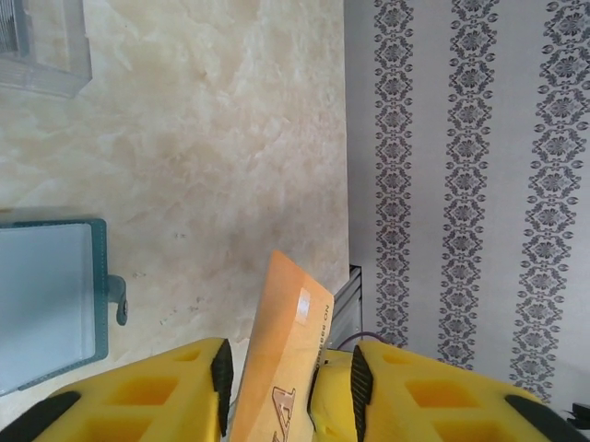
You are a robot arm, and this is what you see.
How far is pixel column 454, row 308 from where the picture was taken?
[A] 72.4cm [B] 137.2cm
[A] 72.4cm
the camera and pixel column 546, row 258 less than 38cm apart?
[A] No [B] Yes
[A] No
What depth would a depth sensor at the camera report for pixel column 572, row 121?
[A] 143.4cm [B] 89.9cm [C] 228.6cm [D] 56.4cm
[D] 56.4cm
From the camera's point of view, which is nearer: pixel column 36, row 275 or pixel column 181, row 284?
[A] pixel column 181, row 284 [B] pixel column 36, row 275
[B] pixel column 36, row 275
what is distance of pixel column 80, row 61 to the camera
[A] 49.7cm [B] 101.5cm [C] 24.3cm [D] 11.9cm
[C] 24.3cm
How far from the camera would you say pixel column 78, row 52 is?
[A] 7.7cm [B] 42.6cm [C] 13.7cm [D] 24.1cm
[D] 24.1cm
